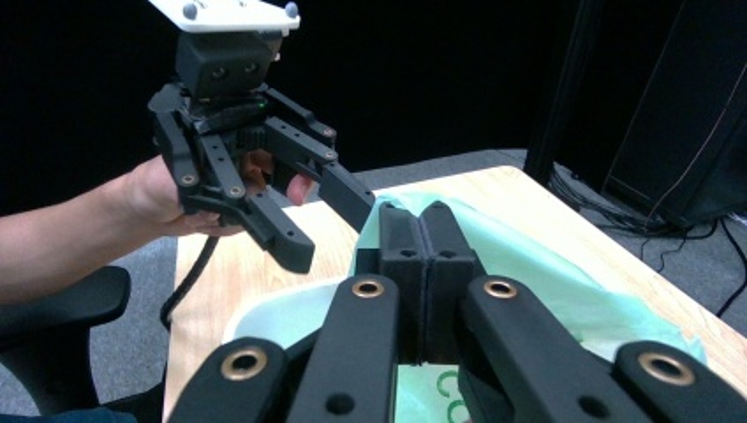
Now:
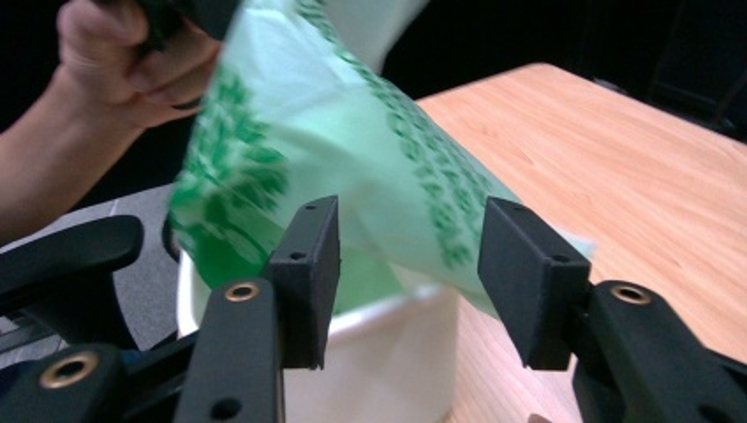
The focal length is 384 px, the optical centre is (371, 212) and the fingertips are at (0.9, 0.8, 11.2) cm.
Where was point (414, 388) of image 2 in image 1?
out of view
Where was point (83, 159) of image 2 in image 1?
[108, 252]
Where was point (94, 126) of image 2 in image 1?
[130, 232]
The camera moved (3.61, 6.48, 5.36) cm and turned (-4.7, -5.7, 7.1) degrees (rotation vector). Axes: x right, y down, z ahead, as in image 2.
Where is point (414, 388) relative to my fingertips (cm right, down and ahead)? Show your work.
Same point in image 1: out of view, so can't triangulate
Depth ≈ 21.5 cm
Right of the camera = (x − centre x) × depth / focal length = (414 − 371) × 21.5 / 384 = 2.4 cm
Down from the camera = (y − centre y) × depth / focal length = (388 − 212) × 21.5 / 384 = 9.9 cm
From the fingertips = (right, down, depth) − fingertips = (2.4, 9.9, 21.5) − (0.9, 0.8, 11.2) = (1.5, 9.1, 10.3) cm
Between the fingers? no
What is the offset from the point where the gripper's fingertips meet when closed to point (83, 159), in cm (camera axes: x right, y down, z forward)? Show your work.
Same point in image 1: (108, 252)
Lens distortion: small
Corrected for the turn = (108, 252) rotated by (4.7, 5.7, -7.1) degrees = (167, 247)
Parallax in y = 247 − 159 = 88 px
Pixels from centre = 247 − 212 = 35 px
Depth = (focal length × move down − pixels from centre × move ahead) / parallax = (384 × 6.48 − 35 × 5.36) / 88 = (2488.32 − 187.6) / 88 = 2300.72 / 88 = 26.1 cm
Right of the camera ≈ -19.8 cm
Down from the camera ≈ -3.7 cm
From the fingertips = (right, down, depth) − fingertips = (-19.8, -3.7, 26.1) − (0.9, 0.8, 11.2) = (-20.7, -4.5, 14.9) cm
Between the fingers? no
